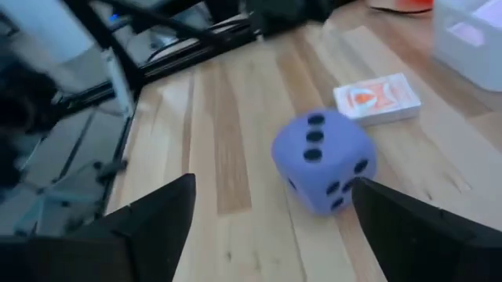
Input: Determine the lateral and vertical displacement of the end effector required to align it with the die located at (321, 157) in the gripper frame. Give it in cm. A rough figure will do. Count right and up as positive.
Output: (5, -4)
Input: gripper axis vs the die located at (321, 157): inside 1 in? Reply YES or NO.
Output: NO
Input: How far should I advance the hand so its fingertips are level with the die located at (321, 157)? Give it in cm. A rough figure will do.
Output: 11
